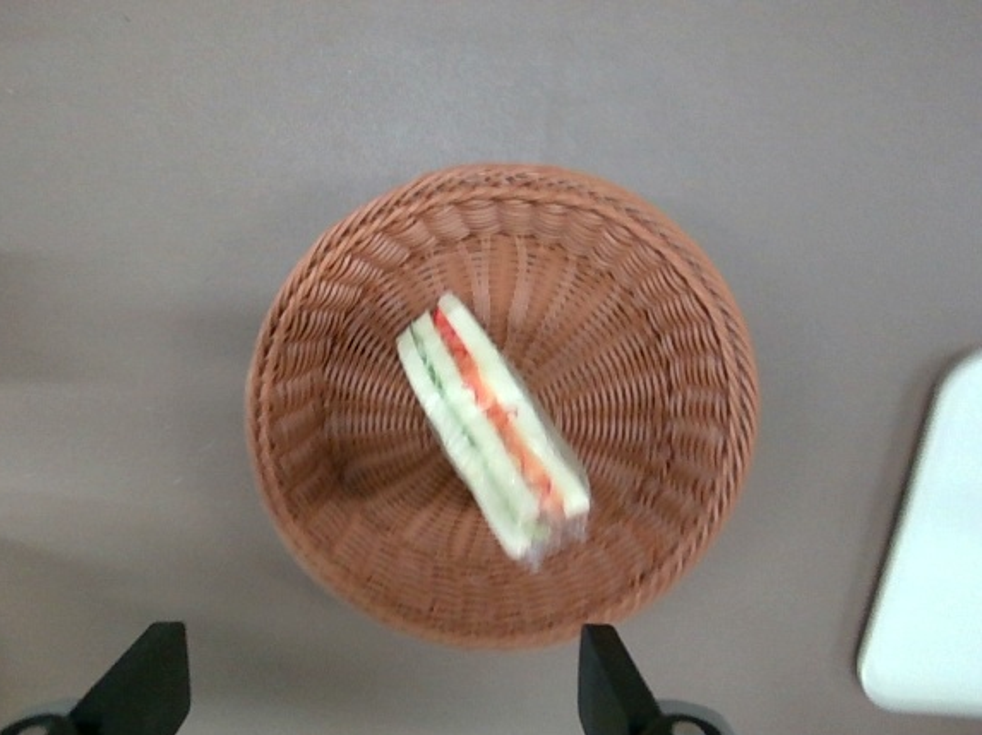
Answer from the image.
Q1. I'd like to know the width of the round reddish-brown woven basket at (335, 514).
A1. I'd say 28.9 cm.

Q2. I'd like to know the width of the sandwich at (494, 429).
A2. I'd say 5.3 cm.

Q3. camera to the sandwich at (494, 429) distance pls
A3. Somewhere near 34.3 cm.

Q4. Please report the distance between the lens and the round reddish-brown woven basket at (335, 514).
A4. 43.4 cm.

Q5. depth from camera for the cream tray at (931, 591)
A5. Somewhere near 46.4 cm.

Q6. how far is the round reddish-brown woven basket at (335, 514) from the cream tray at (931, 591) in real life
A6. Around 41.9 cm.

